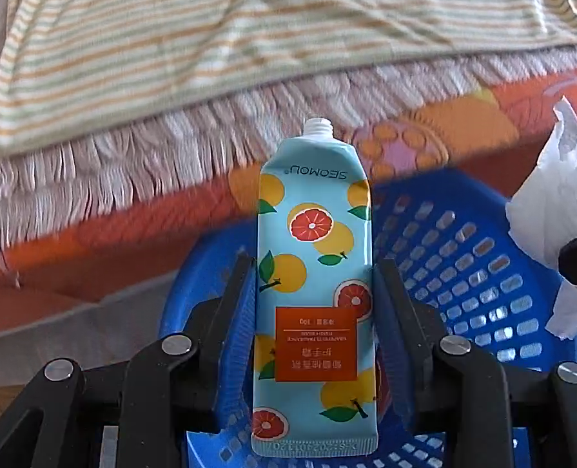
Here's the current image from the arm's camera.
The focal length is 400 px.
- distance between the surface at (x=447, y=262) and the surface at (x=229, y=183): 211 mm
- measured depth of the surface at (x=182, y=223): 166 mm
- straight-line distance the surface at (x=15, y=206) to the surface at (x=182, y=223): 89 mm
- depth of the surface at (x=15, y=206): 162 mm
